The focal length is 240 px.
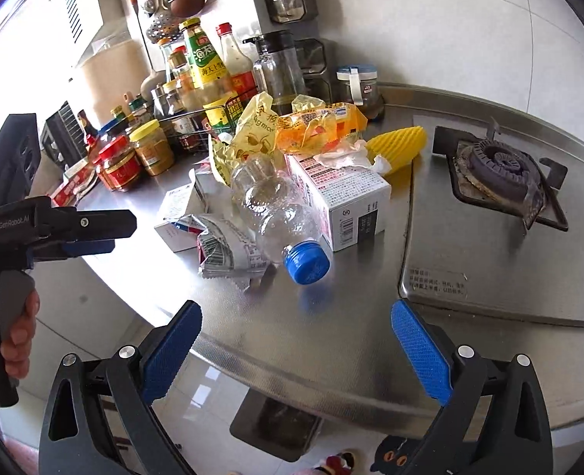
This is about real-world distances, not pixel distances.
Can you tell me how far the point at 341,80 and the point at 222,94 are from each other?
0.773 feet

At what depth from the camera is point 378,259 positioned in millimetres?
200

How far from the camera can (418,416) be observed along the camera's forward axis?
4.23 inches

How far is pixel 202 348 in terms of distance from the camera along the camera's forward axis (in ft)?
0.570

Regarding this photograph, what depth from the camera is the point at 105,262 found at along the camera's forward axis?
281mm

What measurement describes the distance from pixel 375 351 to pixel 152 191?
17.27 inches

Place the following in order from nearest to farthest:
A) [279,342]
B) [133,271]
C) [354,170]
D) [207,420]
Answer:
[279,342] → [354,170] → [133,271] → [207,420]

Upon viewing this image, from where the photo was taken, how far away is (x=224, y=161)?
271 mm

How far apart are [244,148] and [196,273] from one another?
162 millimetres

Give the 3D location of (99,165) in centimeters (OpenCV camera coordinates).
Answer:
(-46.1, -17.2, 41.1)

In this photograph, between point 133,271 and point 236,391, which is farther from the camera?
point 236,391

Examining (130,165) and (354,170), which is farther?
(130,165)

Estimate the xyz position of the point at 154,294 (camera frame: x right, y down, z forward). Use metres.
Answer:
(-0.150, 0.062, 0.222)

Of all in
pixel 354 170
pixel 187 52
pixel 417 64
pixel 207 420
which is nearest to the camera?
pixel 354 170

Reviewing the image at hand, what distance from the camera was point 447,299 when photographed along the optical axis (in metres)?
0.149

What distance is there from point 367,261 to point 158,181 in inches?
16.53

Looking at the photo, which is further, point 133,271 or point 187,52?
point 187,52

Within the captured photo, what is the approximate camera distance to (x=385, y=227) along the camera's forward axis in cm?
22.2

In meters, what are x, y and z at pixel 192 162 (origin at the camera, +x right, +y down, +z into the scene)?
(-0.198, -0.148, 0.428)

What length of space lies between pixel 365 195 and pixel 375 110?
0.341 metres

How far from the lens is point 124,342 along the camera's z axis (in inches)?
39.17

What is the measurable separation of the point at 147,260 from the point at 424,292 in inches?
11.89

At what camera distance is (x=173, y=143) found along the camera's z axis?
45.1 cm
